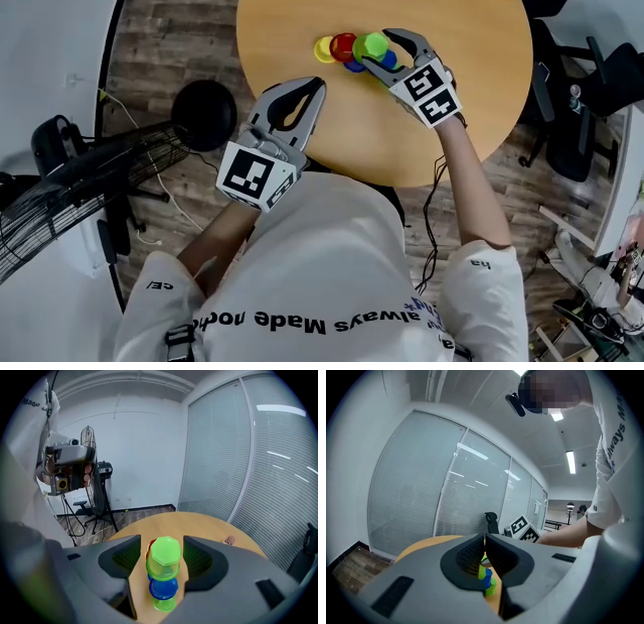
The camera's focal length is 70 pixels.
Looking through the camera, the spot at pixel (x=205, y=495) is about 0.98 metres away.
The Euclidean distance from the spot at pixel (x=136, y=516) to the spot at pixel (x=205, y=495) measures 1.48 metres.
Looking through the camera, the spot at pixel (x=134, y=492) is about 1.61 metres away.
The spot at pixel (x=170, y=480) is at a depth of 1.64 metres.
The z-distance from the camera to the spot at pixel (x=122, y=494) is 1.56 metres.
The depth of the spot at pixel (x=136, y=516) is 1.67 metres.
In this image, the depth of the spot at pixel (x=111, y=508) is roughly 1.63 metres.
From the look of it, the spot at pixel (x=176, y=532) is 0.40 metres from the camera.
